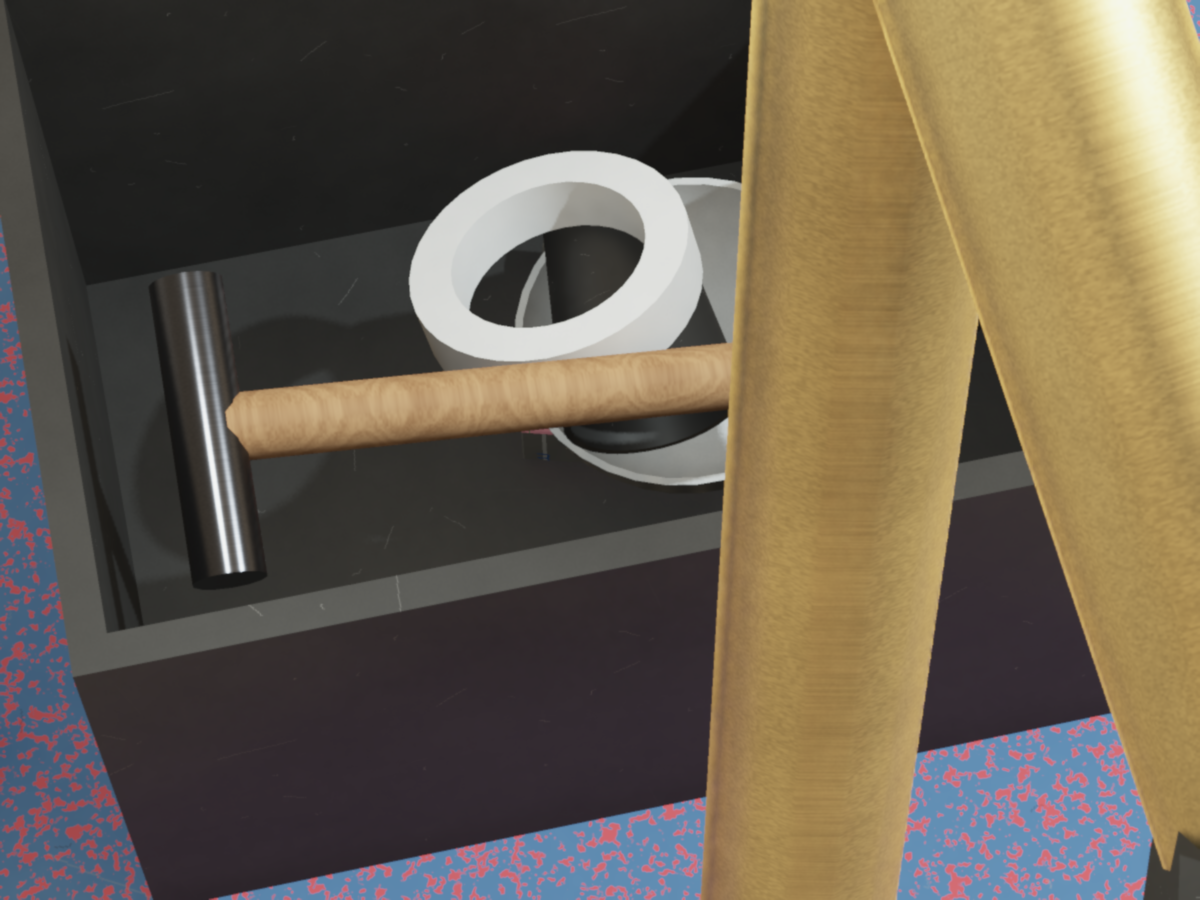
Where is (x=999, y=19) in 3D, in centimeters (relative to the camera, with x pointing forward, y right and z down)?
(69.1, 8.0, -8.6)

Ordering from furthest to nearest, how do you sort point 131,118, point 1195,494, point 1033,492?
1. point 131,118
2. point 1033,492
3. point 1195,494

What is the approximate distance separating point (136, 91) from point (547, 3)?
0.166 m

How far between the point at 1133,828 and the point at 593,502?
0.844 ft

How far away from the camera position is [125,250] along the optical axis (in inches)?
57.44

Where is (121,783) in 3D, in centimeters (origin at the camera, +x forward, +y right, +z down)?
(123.4, -17.1, 12.0)

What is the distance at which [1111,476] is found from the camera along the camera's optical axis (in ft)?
2.310

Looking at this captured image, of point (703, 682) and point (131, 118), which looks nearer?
point (703, 682)

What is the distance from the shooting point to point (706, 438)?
140.2cm

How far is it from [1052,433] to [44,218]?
0.638m

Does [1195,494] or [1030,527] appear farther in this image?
[1030,527]

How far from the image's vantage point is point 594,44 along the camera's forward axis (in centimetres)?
140.0

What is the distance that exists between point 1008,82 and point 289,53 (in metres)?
0.704

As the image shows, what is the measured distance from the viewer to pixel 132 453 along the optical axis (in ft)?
4.715

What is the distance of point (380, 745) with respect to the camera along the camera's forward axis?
4.111ft

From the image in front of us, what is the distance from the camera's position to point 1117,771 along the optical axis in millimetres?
1366

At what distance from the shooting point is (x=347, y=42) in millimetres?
1363
